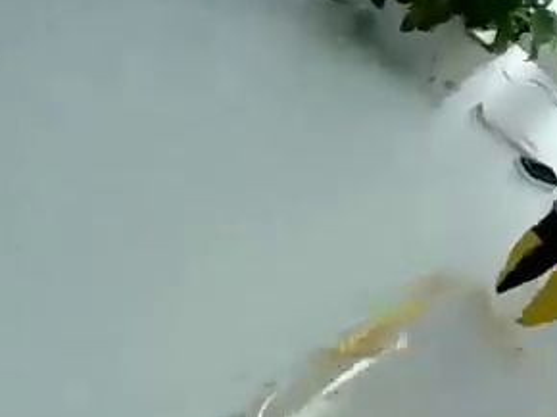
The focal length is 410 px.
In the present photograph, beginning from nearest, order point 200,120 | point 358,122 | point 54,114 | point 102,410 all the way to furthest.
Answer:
point 102,410, point 54,114, point 200,120, point 358,122

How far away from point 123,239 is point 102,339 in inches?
2.69

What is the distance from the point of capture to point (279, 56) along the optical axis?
1.538 feet

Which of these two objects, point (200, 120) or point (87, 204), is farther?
point (200, 120)

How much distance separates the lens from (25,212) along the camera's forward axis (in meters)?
0.23

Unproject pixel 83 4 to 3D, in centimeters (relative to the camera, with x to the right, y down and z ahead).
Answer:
(-23.7, -24.9, 40.3)

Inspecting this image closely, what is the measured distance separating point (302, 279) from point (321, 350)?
2.10 inches

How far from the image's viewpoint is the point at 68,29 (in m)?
0.36

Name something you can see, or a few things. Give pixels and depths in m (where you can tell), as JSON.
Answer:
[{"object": "clear rectangular plastic food container", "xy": [387, 410]}, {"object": "round white table", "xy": [12, 179], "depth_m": 0.242}]

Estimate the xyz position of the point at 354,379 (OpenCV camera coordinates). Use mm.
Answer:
(48, 110, 244)

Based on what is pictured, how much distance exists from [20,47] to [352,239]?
374 mm

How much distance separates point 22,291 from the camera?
203mm

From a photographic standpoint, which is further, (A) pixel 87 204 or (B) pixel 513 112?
(B) pixel 513 112

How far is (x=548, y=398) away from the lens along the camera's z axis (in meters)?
0.29

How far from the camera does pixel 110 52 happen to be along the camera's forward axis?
362 mm

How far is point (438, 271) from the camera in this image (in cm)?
34.1

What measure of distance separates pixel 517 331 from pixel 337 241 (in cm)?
20.9

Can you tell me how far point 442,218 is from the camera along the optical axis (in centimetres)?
39.5
